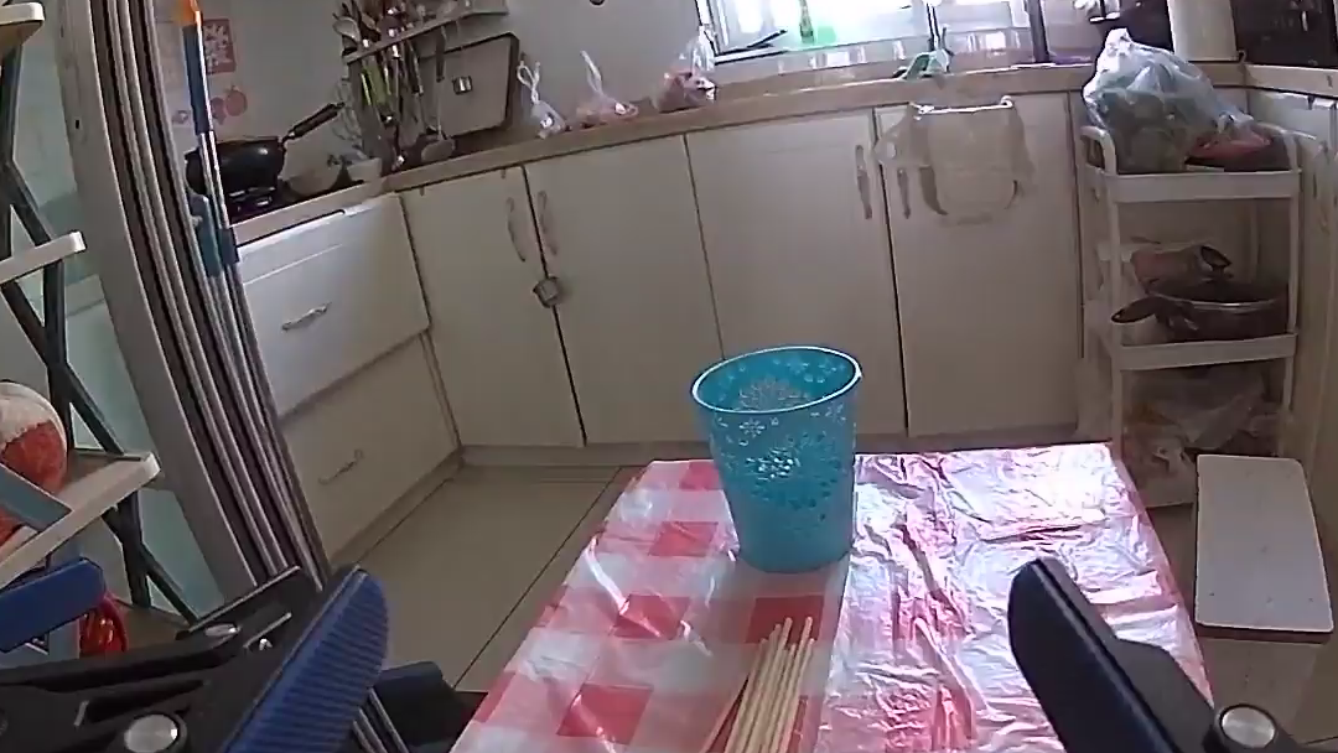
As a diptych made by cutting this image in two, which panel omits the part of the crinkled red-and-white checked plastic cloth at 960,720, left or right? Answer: left
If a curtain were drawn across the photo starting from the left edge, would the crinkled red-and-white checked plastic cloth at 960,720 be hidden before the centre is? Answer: no
